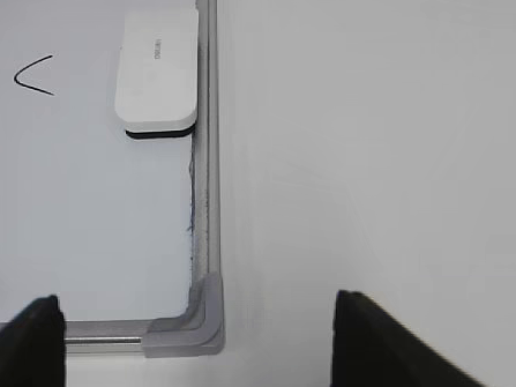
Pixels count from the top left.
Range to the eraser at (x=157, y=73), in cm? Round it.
It's 42 centimeters away.
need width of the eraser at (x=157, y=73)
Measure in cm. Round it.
It measures about 6 centimeters.
